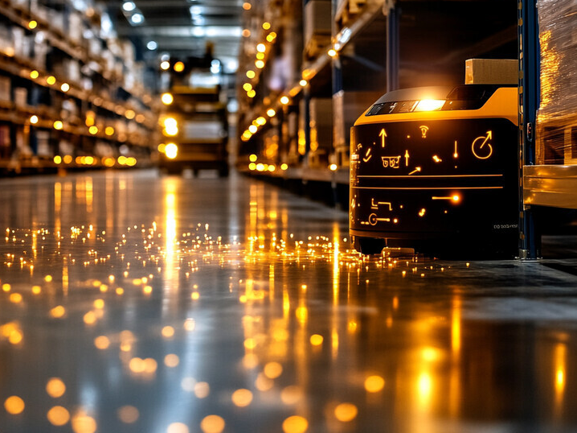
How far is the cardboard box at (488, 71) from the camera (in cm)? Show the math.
Endpoints: (464, 71), (518, 72)
Physical span ~ 20.1 cm
Span in the image = sqrt((518 - 464)**2 + (72 - 71)**2) = 54 px
Focal length ~ 790 px
Depth = focal length * physical span / span in the image = 790 * 20.1 / 54 = 294.1 cm
